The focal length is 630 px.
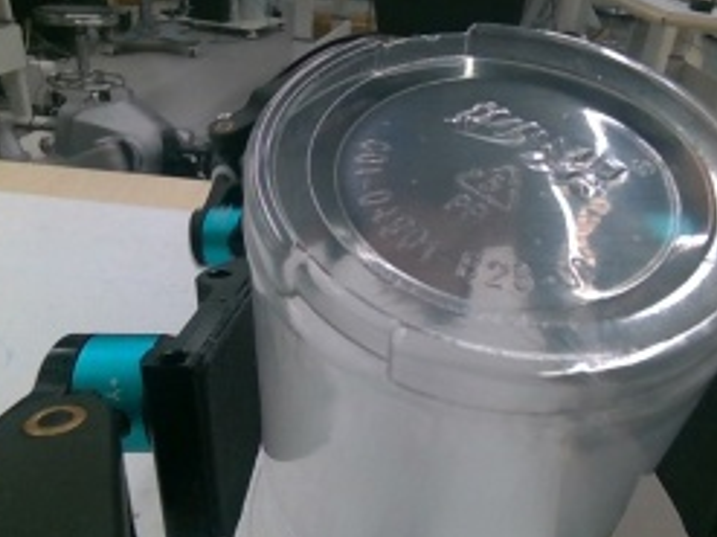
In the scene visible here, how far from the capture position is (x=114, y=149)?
186.5 centimetres

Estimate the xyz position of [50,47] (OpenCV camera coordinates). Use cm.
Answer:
(-151.4, -108.7, 321.7)

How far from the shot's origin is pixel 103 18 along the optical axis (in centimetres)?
274.9

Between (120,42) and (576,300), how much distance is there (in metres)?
4.306

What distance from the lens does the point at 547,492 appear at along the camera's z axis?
0.254 feet

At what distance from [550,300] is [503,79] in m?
0.038

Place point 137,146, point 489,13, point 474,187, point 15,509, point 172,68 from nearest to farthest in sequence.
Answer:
point 15,509
point 474,187
point 489,13
point 137,146
point 172,68

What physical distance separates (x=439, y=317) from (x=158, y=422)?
1.48 inches

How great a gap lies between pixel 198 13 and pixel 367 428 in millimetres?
5190

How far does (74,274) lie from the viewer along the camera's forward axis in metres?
0.434

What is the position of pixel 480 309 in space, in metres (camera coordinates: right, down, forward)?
(0.013, 0.005, 0.069)

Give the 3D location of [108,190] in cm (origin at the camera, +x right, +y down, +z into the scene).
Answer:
(-22.9, -7.2, 59.5)

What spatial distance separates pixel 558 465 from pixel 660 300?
0.023 meters

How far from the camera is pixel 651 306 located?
0.069 meters

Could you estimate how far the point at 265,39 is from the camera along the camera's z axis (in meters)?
4.692

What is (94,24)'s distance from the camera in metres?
2.710

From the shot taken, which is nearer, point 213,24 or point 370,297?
point 370,297

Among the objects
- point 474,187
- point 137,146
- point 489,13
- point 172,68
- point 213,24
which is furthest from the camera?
point 213,24

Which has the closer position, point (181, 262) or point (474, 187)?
point (474, 187)

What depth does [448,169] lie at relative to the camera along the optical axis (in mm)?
80

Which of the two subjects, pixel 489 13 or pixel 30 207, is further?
pixel 30 207

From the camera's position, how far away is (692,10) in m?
2.651
